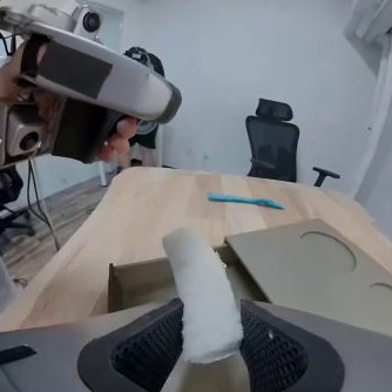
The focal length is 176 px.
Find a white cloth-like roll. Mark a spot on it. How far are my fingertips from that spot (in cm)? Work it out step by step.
Where the fingertips would meet: pixel (199, 298), depth ≈ 10.7 cm
White cloth-like roll: pixel (197, 282), depth ≈ 10.6 cm
Ahead = object depth − fingertip depth = 10.6 − 10.7 = -0.1 cm
Right of the fingertips ≈ -0.1 cm
Down from the fingertips ≈ -1.1 cm
Total distance = √(ahead² + right² + down²) = √((-0.1)² + (-0.1)² + (-1.1)²) = 1.1 cm
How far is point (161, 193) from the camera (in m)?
0.397
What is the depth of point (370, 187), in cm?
123.7
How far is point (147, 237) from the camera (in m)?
0.262
